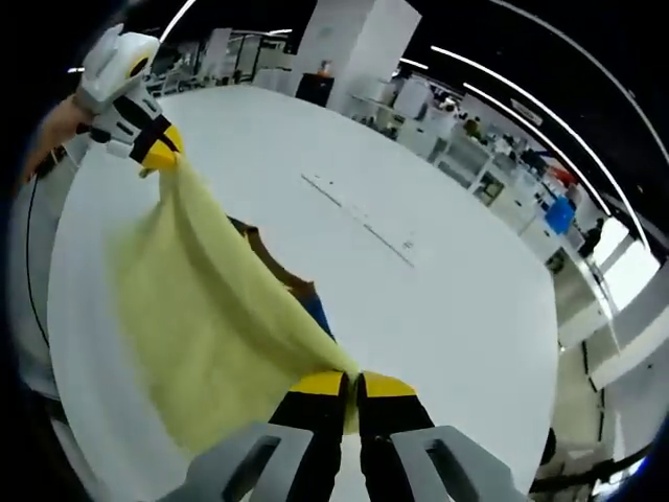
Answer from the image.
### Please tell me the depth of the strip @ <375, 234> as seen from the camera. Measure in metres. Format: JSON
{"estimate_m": 0.363}

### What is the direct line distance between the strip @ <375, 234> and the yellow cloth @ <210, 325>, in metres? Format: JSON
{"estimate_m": 0.282}

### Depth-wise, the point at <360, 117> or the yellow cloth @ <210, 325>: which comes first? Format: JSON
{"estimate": "yellow cloth @ <210, 325>"}

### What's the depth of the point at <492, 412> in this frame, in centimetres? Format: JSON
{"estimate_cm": 21.5}

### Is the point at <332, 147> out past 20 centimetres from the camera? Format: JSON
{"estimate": true}

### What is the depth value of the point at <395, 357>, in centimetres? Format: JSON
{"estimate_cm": 23.6}

